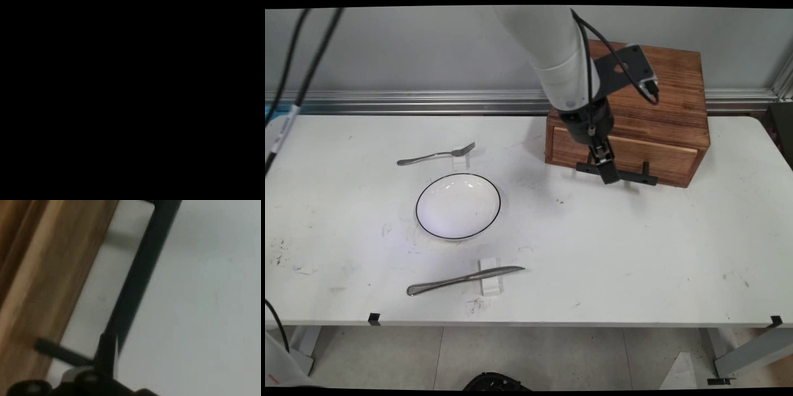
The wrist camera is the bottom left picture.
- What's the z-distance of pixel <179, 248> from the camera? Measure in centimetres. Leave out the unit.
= 36.4
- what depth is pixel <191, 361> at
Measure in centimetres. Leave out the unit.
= 35.2
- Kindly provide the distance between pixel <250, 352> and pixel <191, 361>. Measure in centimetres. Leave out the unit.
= 4.7
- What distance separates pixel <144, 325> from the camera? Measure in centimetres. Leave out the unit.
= 36.2
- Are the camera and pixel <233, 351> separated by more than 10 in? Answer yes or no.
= yes
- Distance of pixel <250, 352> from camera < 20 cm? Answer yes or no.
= no
